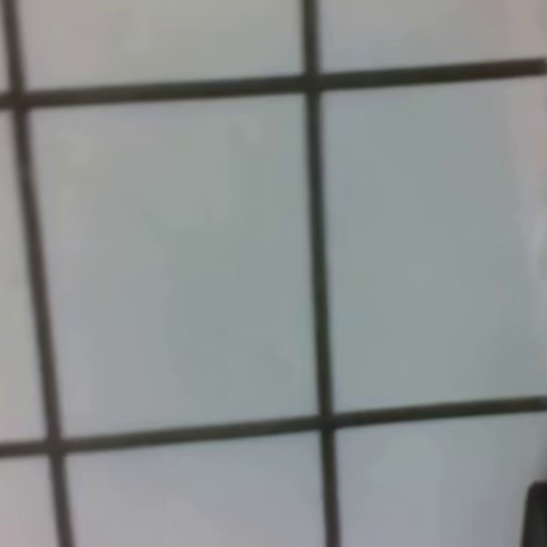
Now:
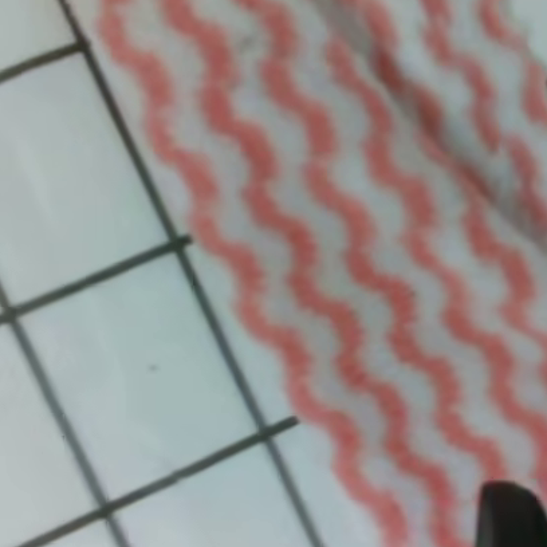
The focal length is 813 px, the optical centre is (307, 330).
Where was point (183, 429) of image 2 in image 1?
out of view
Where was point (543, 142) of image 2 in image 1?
out of view
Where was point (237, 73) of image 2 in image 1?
out of view
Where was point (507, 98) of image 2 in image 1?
out of view
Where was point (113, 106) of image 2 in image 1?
out of view
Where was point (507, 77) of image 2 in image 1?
out of view
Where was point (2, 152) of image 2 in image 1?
out of view
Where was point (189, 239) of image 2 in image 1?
out of view
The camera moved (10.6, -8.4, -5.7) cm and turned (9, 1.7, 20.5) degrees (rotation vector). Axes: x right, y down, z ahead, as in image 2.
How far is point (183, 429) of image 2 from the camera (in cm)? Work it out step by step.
Same point in image 1: out of view, so can't triangulate
Estimated depth ≈ 19.0 cm
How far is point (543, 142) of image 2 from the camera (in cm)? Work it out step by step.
Same point in image 1: out of view, so can't triangulate
Estimated depth ≈ 19.4 cm
